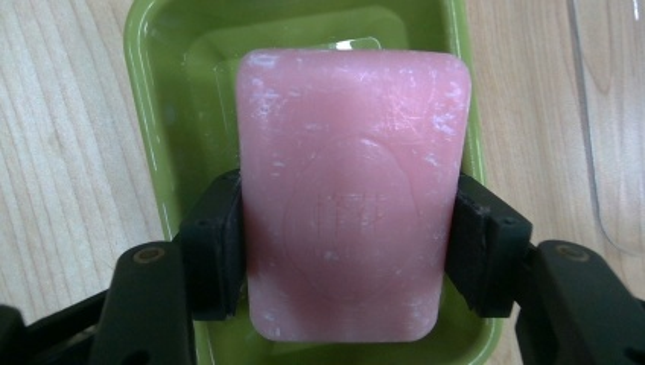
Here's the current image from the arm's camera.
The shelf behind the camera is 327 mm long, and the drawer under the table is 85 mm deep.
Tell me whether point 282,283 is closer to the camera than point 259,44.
yes
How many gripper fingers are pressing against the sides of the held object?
There are two gripper fingers, one on each side.
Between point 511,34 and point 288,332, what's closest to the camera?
point 288,332
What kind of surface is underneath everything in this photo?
Light wood-grain surface
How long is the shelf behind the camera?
The shelf behind the camera is 327 mm long.
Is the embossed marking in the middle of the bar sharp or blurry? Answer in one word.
Blurry
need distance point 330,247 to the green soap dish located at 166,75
6.5 cm
